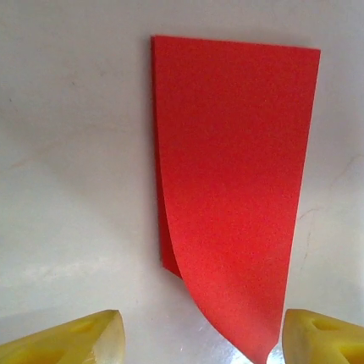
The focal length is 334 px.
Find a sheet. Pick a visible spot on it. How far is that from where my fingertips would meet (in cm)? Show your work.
Where the fingertips would meet: at (203, 326), depth: about 9.4 cm
Sheet: at (231, 169), depth: about 16.8 cm
Forward = object depth - fingertip depth = 16.8 - 9.4 = 7.4 cm
Right of the fingertips: about 1.5 cm
Down from the fingertips: about -5.1 cm
Total distance = sqrt(forward^2 + right^2 + down^2) = sqrt(7.4^2 + 1.5^2 + (-5.1)^2) = 9.1 cm
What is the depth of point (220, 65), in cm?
14.6
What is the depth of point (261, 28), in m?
0.155
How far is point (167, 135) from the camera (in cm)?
14.1
